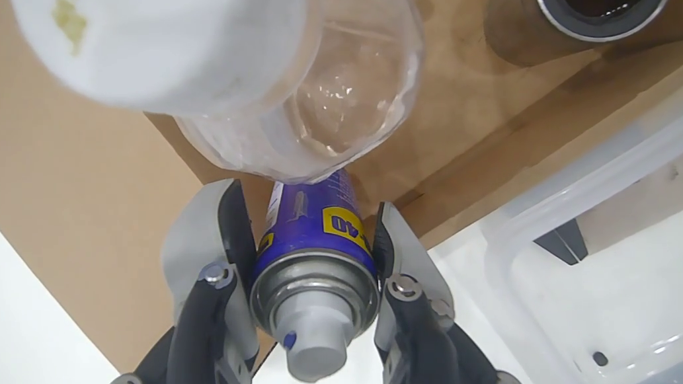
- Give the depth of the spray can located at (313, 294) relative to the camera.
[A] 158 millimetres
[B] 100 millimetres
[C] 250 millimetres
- B
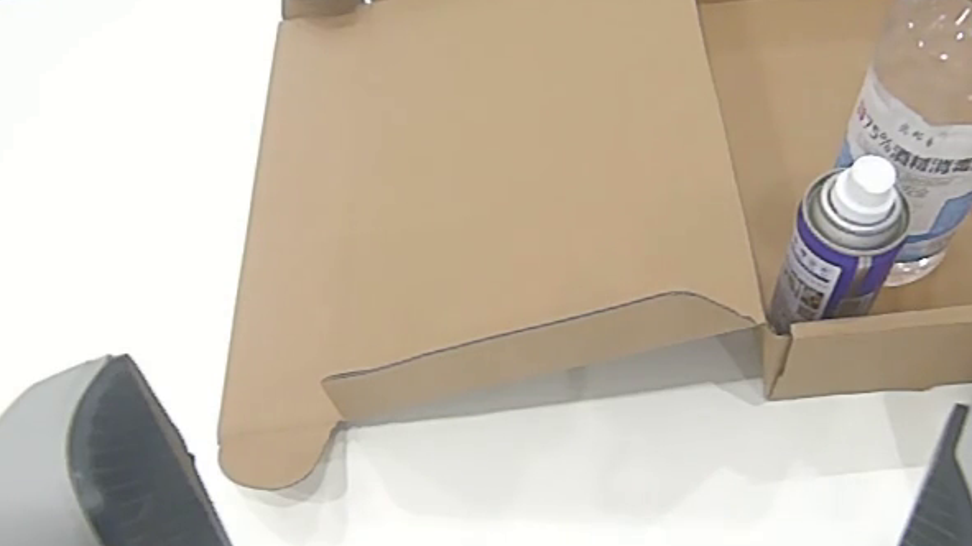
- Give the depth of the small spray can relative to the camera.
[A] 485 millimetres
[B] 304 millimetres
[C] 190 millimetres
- B
